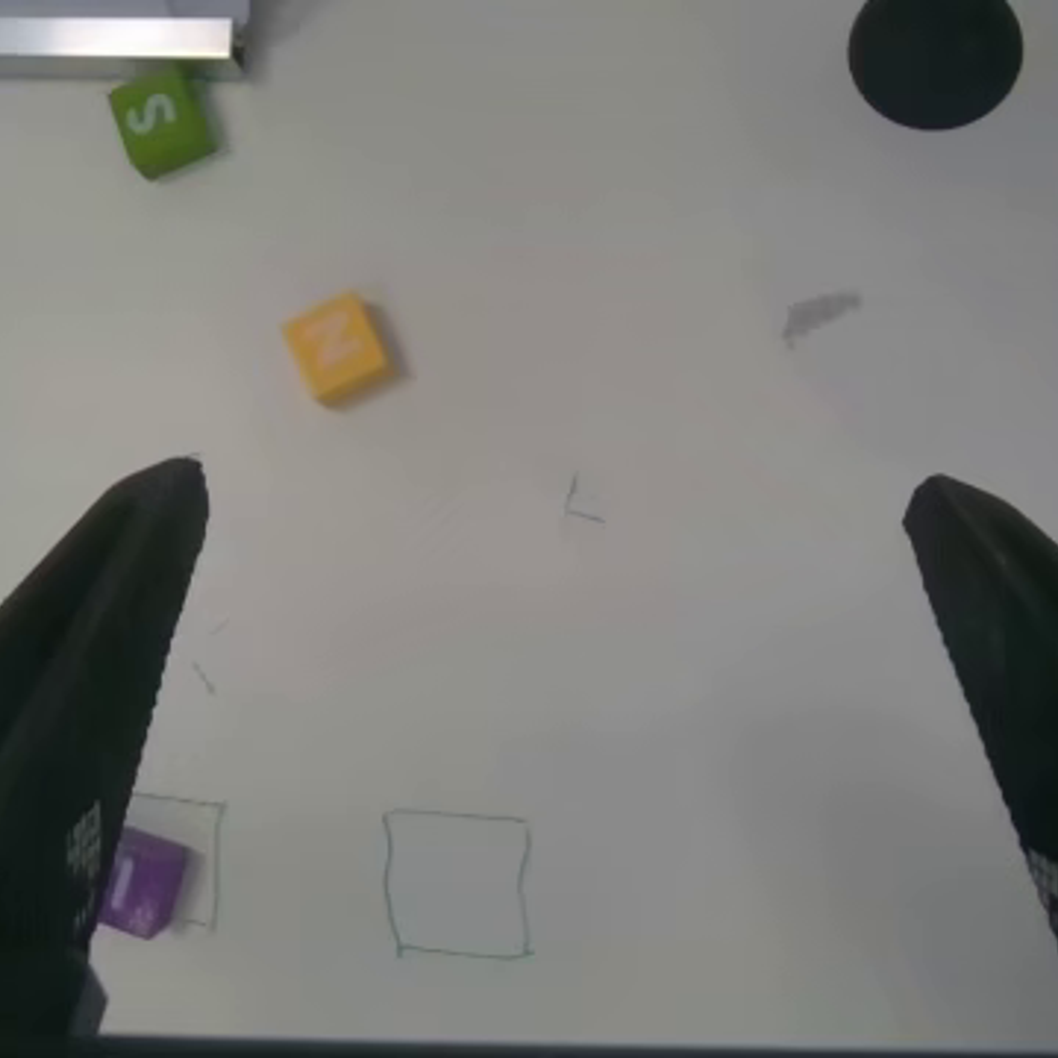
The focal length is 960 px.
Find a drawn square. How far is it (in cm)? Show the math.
Location: (459, 856)
Edges: (458, 815), (458, 953)
Span in the image = 953 − 815 = 138 px
Physical span ≈ 4.7 cm
Distance = focal length × physical span / span in the image = 960 × 4.7 / 138 = 32.7 cm
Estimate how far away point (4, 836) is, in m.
0.076
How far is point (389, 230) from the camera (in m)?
0.349
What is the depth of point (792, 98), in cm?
33.8
